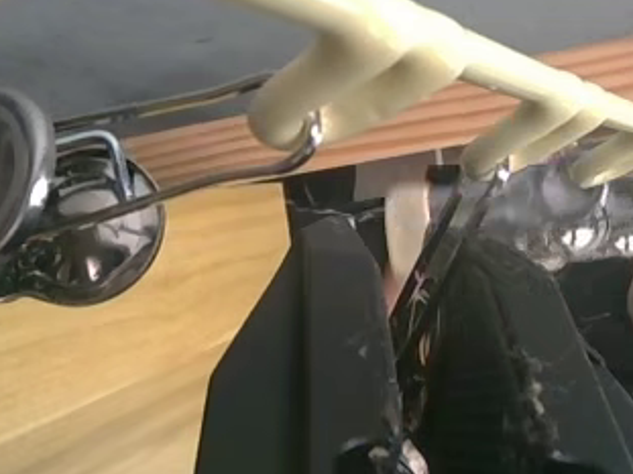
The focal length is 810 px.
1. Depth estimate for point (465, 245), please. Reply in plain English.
The depth is 3 inches.
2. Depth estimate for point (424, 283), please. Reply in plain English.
The depth is 3 inches.
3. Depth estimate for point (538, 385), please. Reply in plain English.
The depth is 3 inches.
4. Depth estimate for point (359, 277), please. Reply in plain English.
The depth is 3 inches.
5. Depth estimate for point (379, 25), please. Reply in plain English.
The depth is 3 inches.
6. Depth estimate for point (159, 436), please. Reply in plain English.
The depth is 17 inches.
